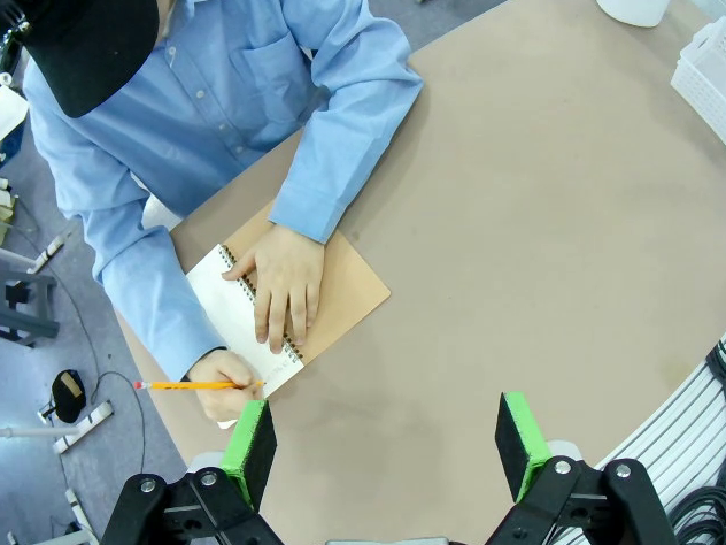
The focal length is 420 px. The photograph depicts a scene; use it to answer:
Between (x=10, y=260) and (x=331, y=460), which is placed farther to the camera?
(x=10, y=260)

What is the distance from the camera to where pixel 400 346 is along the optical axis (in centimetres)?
48.4

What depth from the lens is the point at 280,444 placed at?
48.7cm

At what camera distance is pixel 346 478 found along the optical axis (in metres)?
0.46

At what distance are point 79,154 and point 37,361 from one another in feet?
6.36

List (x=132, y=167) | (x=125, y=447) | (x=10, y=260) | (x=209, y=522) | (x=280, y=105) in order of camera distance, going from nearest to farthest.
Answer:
1. (x=209, y=522)
2. (x=132, y=167)
3. (x=280, y=105)
4. (x=125, y=447)
5. (x=10, y=260)

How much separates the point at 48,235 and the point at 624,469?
253.7cm

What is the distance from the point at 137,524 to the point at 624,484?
0.12m

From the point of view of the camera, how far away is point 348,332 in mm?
500

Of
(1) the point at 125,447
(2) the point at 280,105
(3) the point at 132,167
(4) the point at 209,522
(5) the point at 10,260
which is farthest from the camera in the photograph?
(5) the point at 10,260

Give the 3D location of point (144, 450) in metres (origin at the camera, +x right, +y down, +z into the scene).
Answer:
(-0.913, 0.737, 1.457)

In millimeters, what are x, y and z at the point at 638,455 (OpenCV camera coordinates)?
(429, 284, 503)

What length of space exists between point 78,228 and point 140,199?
1.69 meters

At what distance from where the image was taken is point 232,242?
559 millimetres

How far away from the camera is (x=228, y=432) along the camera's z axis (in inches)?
19.87

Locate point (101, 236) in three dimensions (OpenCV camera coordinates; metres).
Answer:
(-0.362, -0.051, 0.496)

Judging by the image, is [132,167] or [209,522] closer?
[209,522]

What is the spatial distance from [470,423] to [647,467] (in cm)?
35.2

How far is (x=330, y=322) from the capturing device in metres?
0.51

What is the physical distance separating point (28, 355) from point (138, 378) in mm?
930

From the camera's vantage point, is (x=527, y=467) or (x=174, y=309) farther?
(x=174, y=309)

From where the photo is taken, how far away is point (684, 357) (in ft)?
1.33

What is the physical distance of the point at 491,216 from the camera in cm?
49.6
